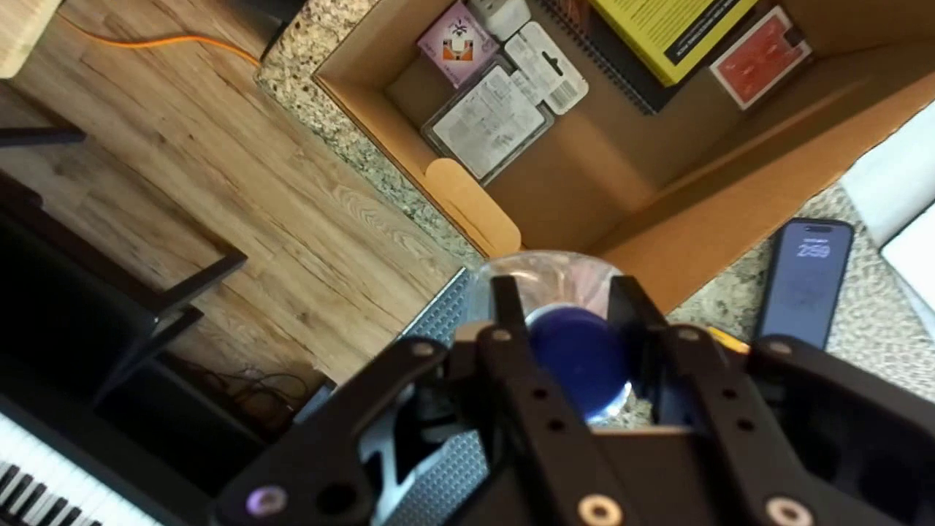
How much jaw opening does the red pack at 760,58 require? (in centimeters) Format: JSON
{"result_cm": 6.6}
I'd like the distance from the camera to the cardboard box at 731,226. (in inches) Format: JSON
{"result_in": 17.7}
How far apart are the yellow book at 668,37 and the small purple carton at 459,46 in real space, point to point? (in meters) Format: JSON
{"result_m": 0.220}
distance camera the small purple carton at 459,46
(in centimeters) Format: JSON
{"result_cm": 54.8}
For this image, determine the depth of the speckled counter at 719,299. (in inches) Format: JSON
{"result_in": 22.3}
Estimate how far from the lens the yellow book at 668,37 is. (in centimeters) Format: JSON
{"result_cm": 56.3}
